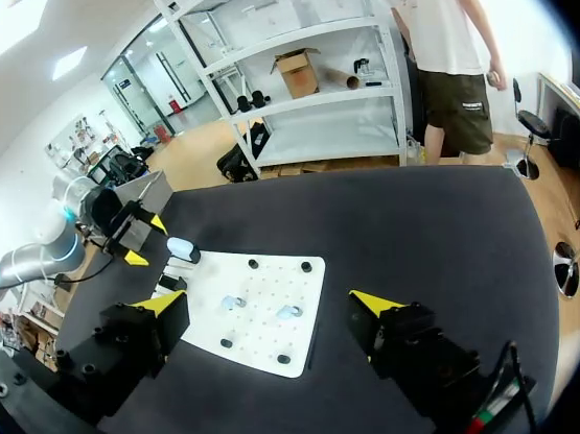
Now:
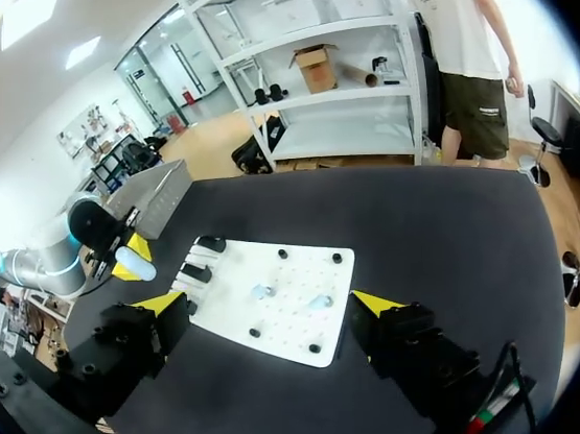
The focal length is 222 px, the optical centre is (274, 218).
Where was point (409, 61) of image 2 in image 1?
[390, 61]
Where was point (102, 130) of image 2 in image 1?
[90, 141]
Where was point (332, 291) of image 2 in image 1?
[302, 301]
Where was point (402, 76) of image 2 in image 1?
[384, 77]
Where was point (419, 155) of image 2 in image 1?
[404, 156]
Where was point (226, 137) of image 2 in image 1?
[211, 145]
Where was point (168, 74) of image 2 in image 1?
[154, 83]
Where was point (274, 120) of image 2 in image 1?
[258, 126]
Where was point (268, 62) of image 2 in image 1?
[250, 68]
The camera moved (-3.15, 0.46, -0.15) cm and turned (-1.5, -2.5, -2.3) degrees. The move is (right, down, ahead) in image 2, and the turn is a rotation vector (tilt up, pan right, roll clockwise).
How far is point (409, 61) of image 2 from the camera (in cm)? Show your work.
Match in image 1: (390, 61)
Lens distortion: too large to triangulate
Estimated depth ≈ 75.6 cm
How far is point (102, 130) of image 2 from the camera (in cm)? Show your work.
Match in image 1: (90, 141)
Lens distortion: too large to triangulate
Estimated depth ≈ 308.1 cm
